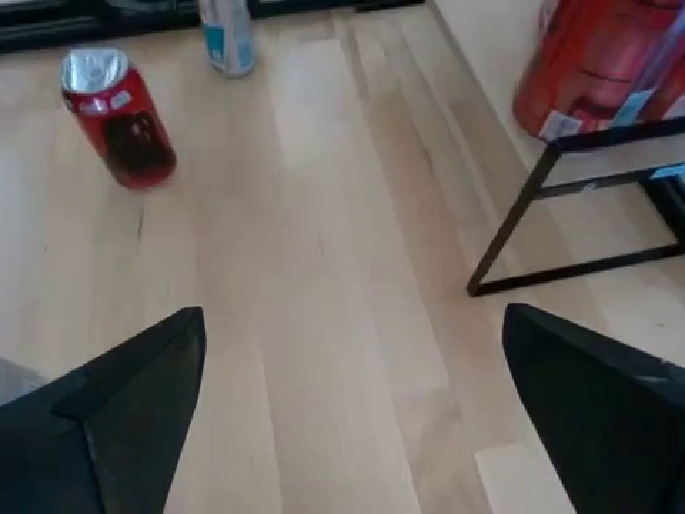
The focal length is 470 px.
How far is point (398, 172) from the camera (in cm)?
46.2
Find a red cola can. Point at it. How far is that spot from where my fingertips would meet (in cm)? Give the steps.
Where the fingertips would meet: pixel (353, 335), depth ≈ 10.9 cm
Red cola can: pixel (106, 93), depth ≈ 36.1 cm
Forward = object depth − fingertip depth = 36.1 − 10.9 = 25.2 cm
Right of the fingertips ≈ -16.8 cm
Down from the fingertips ≈ -14.6 cm
Total distance = √(forward² + right² + down²) = √(25.2² + (-16.8)² + (-14.6)²) = 33.6 cm
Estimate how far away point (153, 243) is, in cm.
42.9
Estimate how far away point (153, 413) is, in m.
0.079
